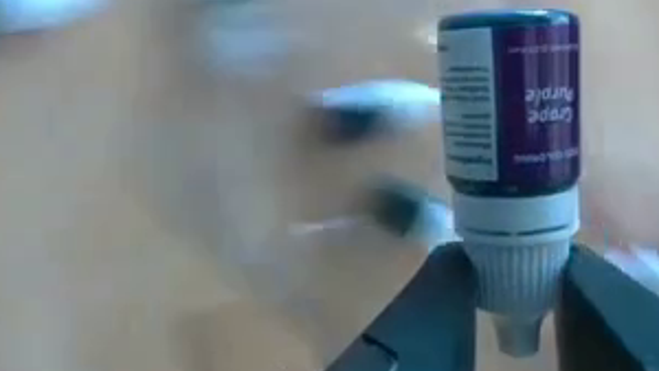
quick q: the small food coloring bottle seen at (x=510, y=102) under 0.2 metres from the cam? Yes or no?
Yes
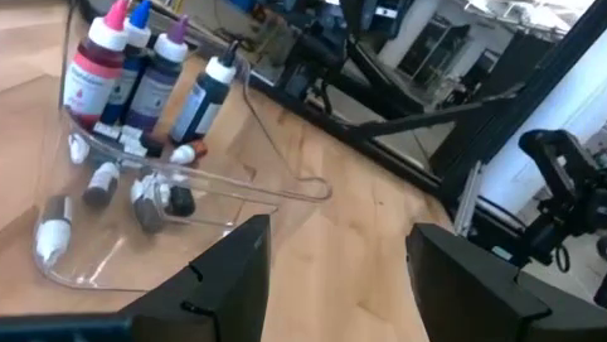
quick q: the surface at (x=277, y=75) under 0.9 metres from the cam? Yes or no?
Yes
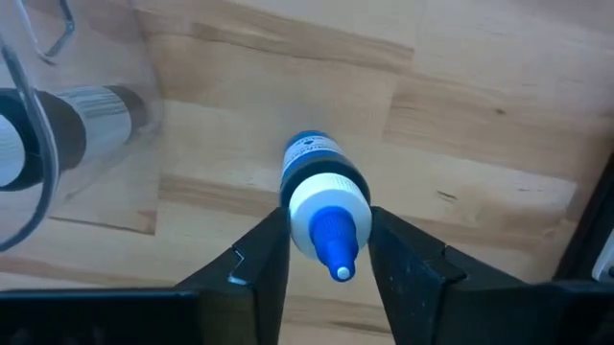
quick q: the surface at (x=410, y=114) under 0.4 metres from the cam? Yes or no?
Yes
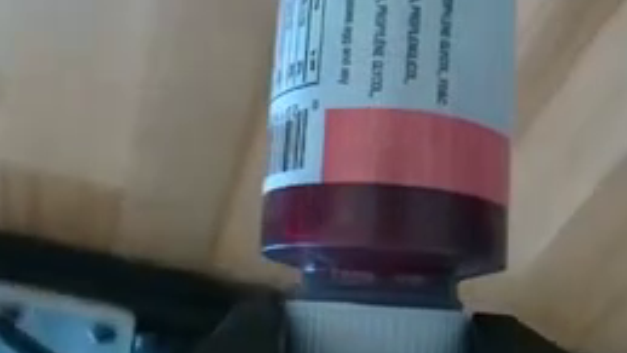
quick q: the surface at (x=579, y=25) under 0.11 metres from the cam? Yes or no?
No
